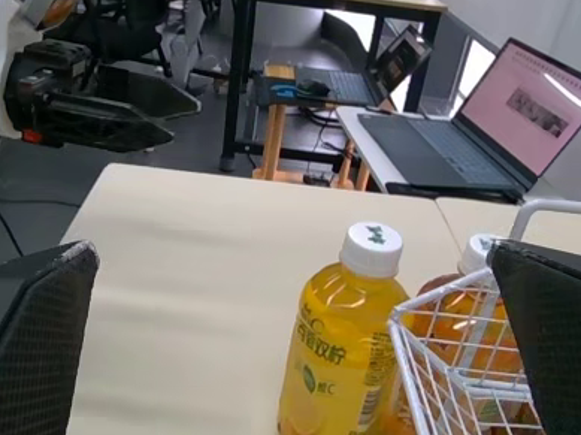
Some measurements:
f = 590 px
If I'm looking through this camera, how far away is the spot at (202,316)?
46.2cm

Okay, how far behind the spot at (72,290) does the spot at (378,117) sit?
116.4cm

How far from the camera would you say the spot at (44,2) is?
31.2cm

